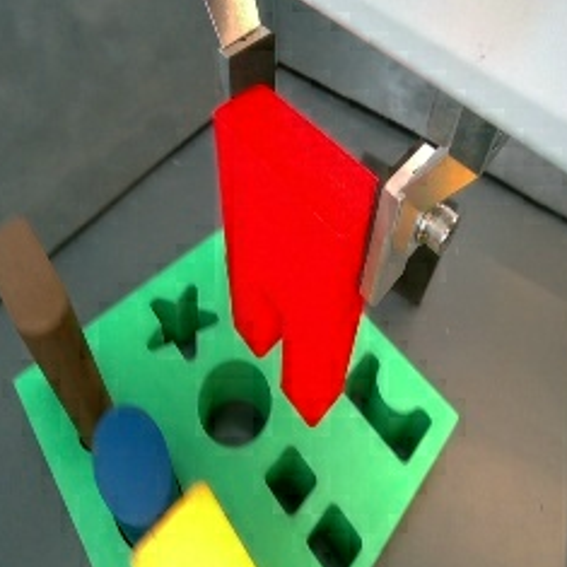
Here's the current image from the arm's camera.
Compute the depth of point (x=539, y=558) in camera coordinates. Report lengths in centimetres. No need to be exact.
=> Approximately 28 cm.
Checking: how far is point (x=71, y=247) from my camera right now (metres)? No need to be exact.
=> Approximately 0.39 m.
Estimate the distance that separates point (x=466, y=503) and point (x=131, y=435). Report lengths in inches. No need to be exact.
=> Approximately 10 in.
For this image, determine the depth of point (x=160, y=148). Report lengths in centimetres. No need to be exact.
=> Approximately 47 cm.
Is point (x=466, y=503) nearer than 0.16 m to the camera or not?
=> No.
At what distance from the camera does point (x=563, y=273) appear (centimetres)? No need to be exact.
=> Approximately 44 cm.
